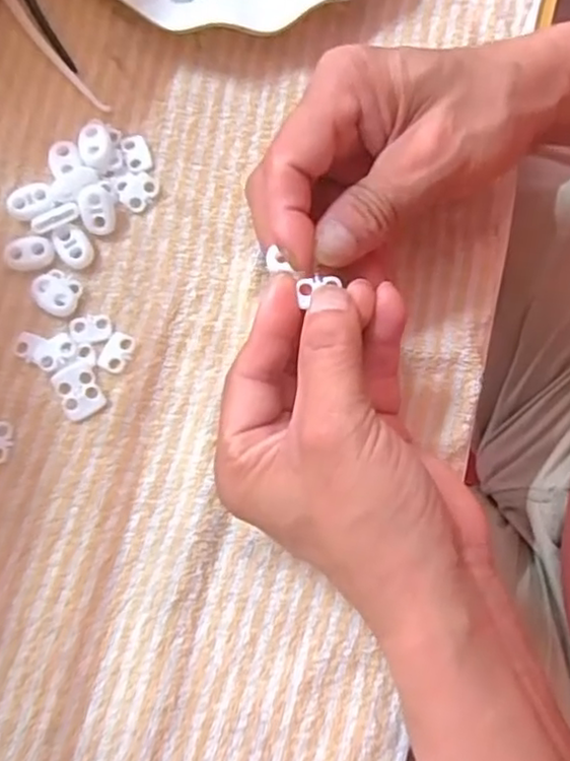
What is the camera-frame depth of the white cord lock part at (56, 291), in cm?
30.9
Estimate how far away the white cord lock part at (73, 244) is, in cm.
31.2
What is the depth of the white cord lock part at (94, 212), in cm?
31.3
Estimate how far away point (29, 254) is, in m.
0.308
